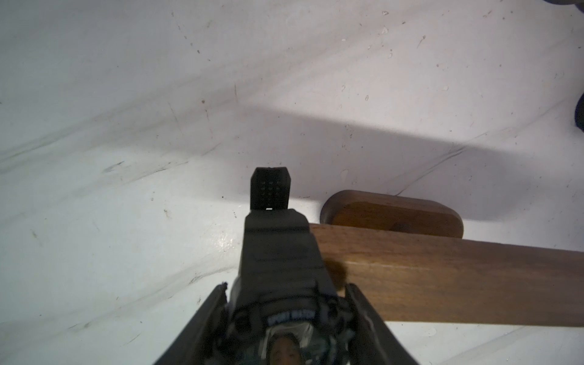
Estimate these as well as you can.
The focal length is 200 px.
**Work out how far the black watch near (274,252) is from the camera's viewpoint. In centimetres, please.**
It's about 7.6 centimetres away.

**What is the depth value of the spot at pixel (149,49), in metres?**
It's roughly 0.137 metres from the lens.

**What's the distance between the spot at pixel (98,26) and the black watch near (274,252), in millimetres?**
approx 174 millimetres

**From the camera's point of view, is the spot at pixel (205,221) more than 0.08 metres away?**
yes

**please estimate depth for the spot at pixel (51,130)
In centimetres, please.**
About 14.1 centimetres from the camera.

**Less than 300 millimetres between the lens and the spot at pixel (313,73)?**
yes

